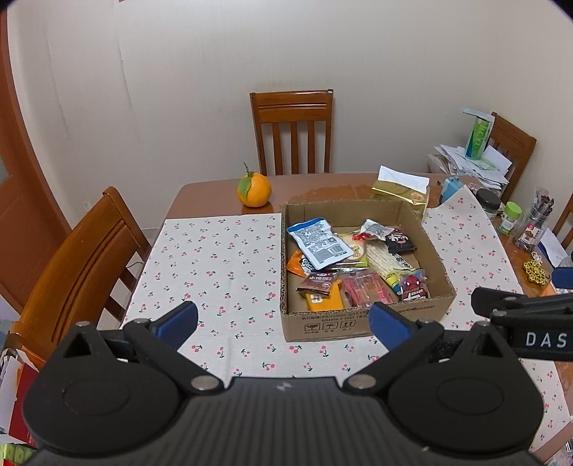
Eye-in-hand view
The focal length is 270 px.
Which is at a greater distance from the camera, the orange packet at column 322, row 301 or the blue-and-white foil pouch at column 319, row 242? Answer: The more distant is the blue-and-white foil pouch.
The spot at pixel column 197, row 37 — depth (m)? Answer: The camera is 0.921 meters from the spot at pixel column 197, row 37.
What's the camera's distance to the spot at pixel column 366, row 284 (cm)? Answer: That's 39.5 centimeters.
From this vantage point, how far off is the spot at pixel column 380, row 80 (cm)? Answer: Depth: 107.5 centimeters.
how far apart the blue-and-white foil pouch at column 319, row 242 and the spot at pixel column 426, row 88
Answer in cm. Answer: Roughly 121.2 centimeters in a straight line.
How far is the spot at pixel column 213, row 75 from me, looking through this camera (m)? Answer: I'd estimate 1.062 meters.
